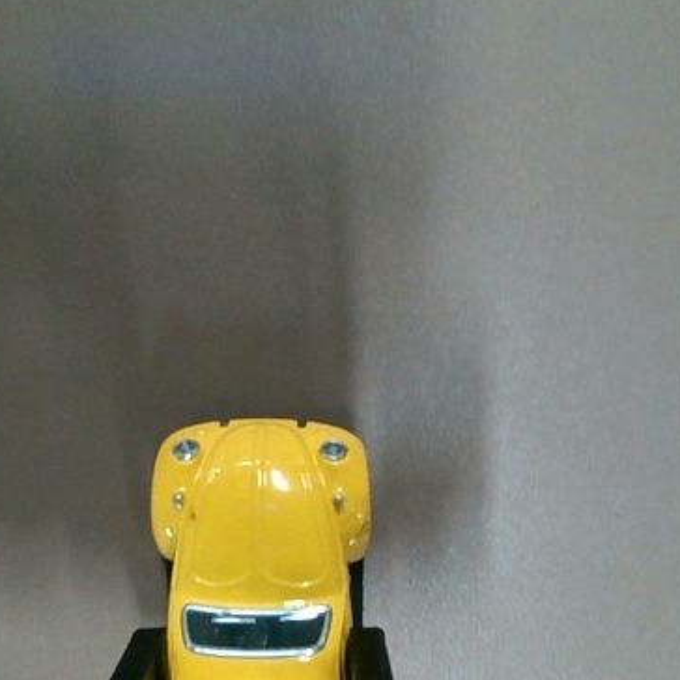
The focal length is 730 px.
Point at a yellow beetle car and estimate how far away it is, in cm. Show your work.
Location: (258, 507)
Edge pixels: (169, 631), (348, 631)
Apparent size = 348 - 169 = 179 px
Actual size ≈ 3.2 cm
Depth = focal length × actual size / apparent size = 730 × 3.2 / 179 = 13.1 cm
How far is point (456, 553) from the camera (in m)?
0.175
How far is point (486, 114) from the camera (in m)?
0.159
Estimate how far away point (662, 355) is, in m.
0.167
